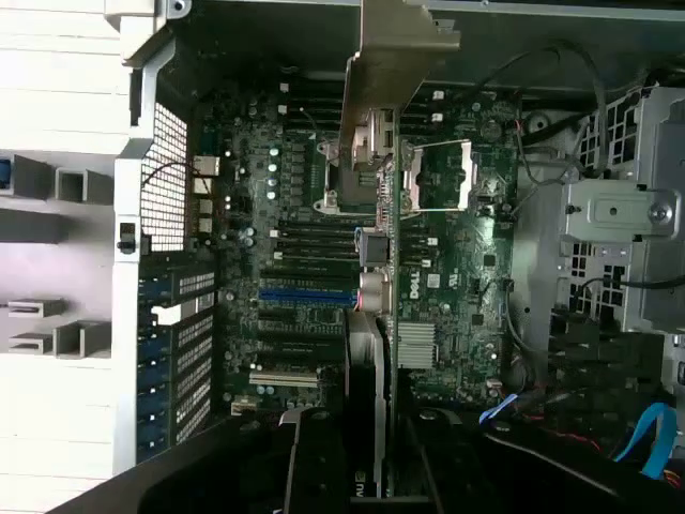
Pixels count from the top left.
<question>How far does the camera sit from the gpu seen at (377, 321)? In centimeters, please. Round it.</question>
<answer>Approximately 14 cm.</answer>
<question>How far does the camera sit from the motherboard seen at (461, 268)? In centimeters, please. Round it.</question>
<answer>Approximately 41 cm.</answer>
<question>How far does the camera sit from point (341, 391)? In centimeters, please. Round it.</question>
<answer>Approximately 13 cm.</answer>
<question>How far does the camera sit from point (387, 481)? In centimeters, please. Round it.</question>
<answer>Approximately 12 cm.</answer>
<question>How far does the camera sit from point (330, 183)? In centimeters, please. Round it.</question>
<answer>Approximately 40 cm.</answer>
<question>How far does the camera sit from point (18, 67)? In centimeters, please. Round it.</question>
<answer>Approximately 43 cm.</answer>
